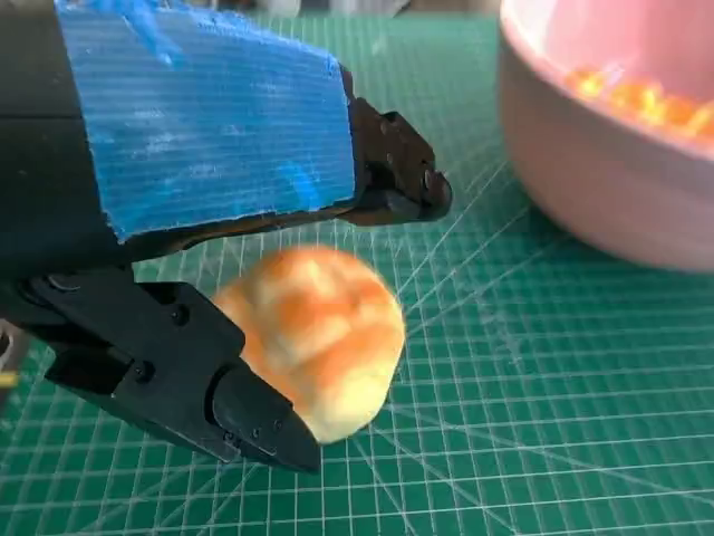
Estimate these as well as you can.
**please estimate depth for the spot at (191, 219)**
61 millimetres

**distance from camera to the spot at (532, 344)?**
196 millimetres

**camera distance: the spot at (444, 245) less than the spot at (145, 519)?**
No

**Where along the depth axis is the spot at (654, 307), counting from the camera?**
211 millimetres

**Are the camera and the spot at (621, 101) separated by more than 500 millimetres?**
No

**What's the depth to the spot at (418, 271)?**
219 millimetres

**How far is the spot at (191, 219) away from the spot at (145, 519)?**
136 millimetres

